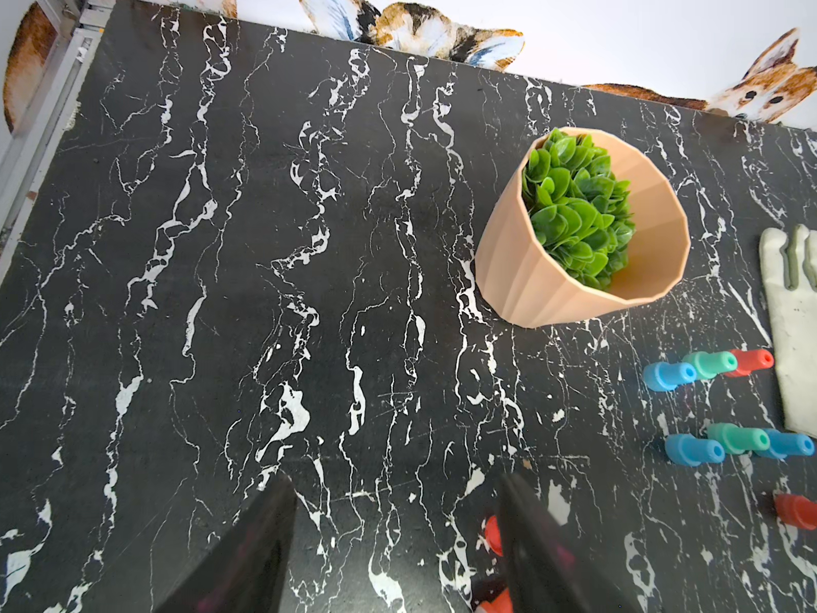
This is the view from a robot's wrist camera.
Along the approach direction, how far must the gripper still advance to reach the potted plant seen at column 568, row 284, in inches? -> 5.4 inches or so.
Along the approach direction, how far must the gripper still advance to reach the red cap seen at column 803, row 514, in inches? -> 5.1 inches or so.
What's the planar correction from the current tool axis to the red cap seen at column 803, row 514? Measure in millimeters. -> The sideways and vertical offset from the gripper's axis to the red cap seen at column 803, row 514 is 361 millimeters right and 211 millimeters down.
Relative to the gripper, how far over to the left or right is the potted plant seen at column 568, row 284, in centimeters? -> About 10.9 centimeters right.
